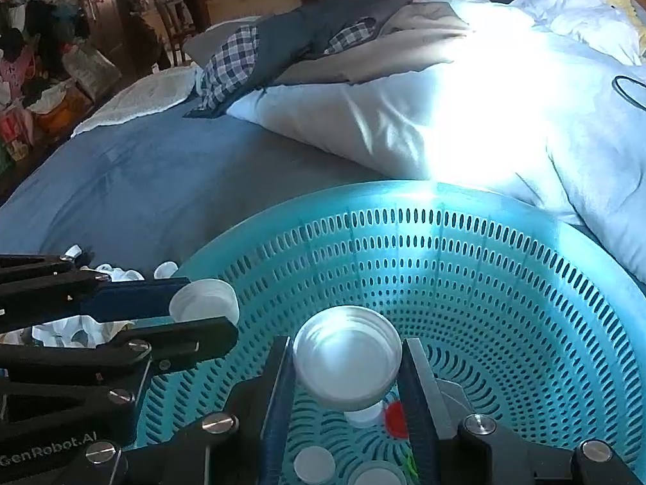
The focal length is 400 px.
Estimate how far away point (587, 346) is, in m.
0.25
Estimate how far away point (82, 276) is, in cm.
15.1
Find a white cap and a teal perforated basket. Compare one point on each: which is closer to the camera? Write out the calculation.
White cap: pixel (347, 361), depth ~ 11.3 cm
Teal perforated basket: pixel (573, 290), depth ~ 26.7 cm
Compare the depths: 11.3 < 26.7
Closer to the camera: white cap
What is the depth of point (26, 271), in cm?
14.2
